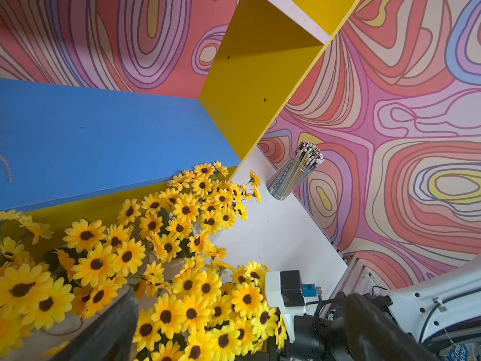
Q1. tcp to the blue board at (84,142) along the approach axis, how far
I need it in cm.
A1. 22.8 centimeters.

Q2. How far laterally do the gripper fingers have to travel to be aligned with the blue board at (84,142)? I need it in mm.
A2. Left: 218 millimeters.

